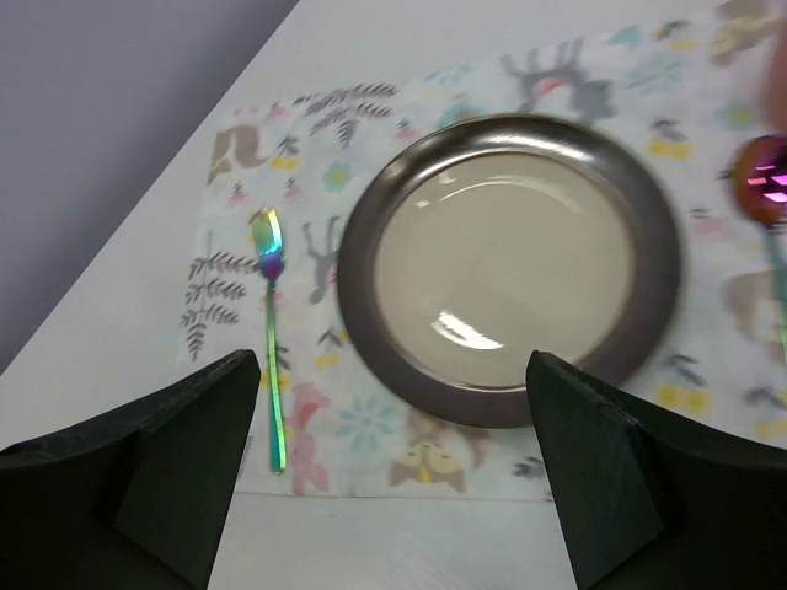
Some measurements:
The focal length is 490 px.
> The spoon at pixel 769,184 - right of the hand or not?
Yes.
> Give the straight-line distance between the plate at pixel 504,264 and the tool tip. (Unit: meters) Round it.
0.21 meters.
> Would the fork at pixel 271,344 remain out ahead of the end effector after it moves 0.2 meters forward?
No.
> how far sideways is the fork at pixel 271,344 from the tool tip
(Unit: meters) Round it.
0.09 meters left.
